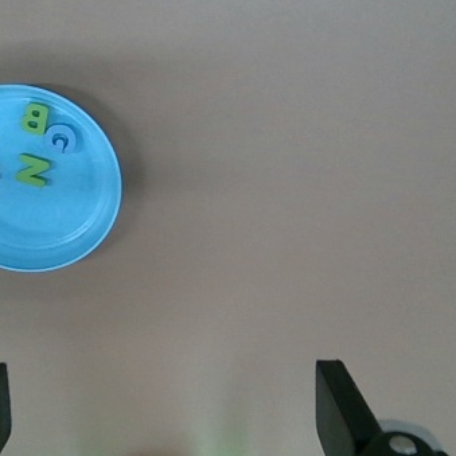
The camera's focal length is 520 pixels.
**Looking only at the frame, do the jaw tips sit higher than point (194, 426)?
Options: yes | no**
yes

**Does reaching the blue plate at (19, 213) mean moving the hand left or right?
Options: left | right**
left

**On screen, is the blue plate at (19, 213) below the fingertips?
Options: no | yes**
no

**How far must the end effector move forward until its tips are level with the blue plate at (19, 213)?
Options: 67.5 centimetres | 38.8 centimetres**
38.8 centimetres

